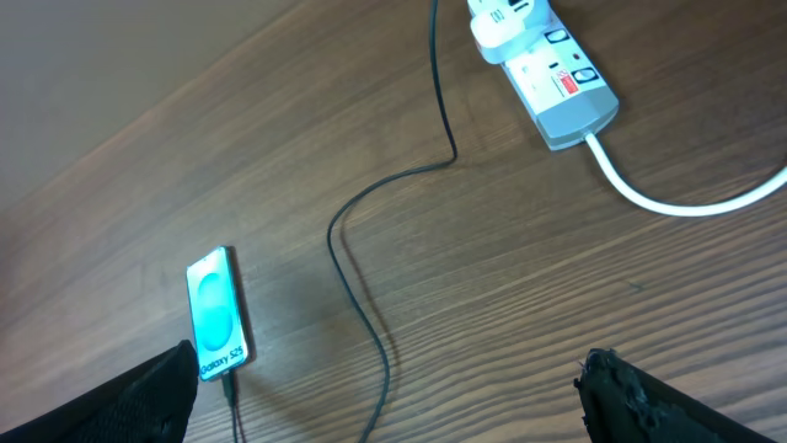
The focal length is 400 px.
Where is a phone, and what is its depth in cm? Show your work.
Position in the image: (217, 320)
Edge pixels: (204, 258), (226, 371)
Span in pixels = √((226 - 204)² + (371 - 258)²) = 115 px
Actual span ≈ 14.0 cm
Depth = focal length · actual span / span in pixels = 400 · 14.0 / 115 = 48.7 cm
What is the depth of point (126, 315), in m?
0.532
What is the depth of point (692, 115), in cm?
32.8
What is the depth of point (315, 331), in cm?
40.7
